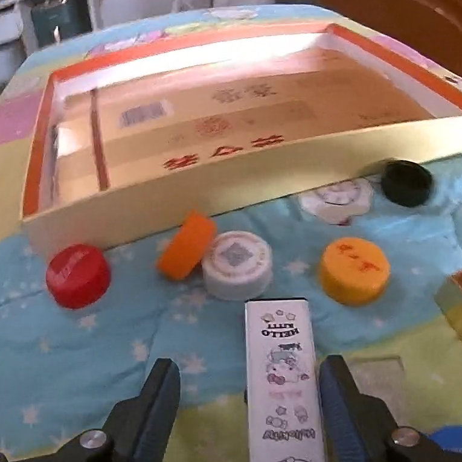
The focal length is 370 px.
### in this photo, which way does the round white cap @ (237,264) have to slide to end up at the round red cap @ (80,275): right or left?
left

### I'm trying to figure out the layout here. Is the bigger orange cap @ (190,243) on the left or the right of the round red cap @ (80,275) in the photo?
right

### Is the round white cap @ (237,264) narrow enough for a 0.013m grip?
no

